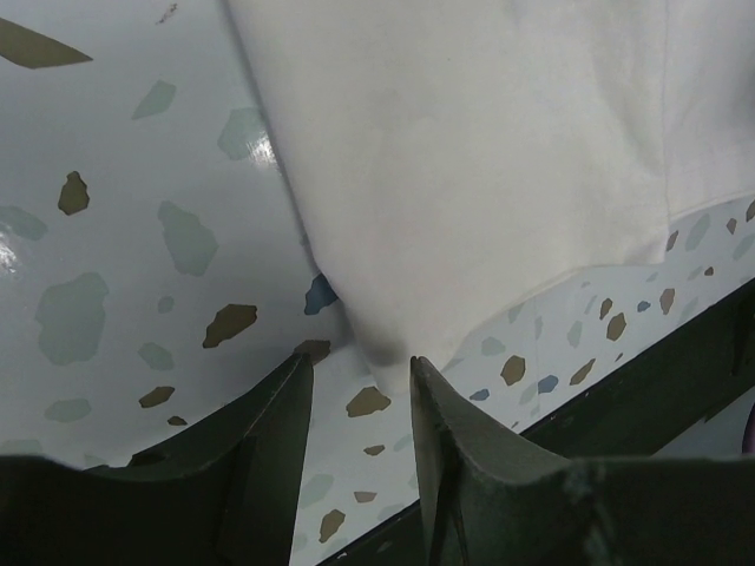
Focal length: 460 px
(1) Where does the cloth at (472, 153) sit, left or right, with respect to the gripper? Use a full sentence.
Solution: The lateral correction needed for the cloth at (472, 153) is to the right.
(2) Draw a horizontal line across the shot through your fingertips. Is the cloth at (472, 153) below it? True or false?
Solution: False.
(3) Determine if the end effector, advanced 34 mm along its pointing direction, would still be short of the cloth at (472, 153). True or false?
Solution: true
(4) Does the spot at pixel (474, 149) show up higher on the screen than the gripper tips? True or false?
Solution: True.
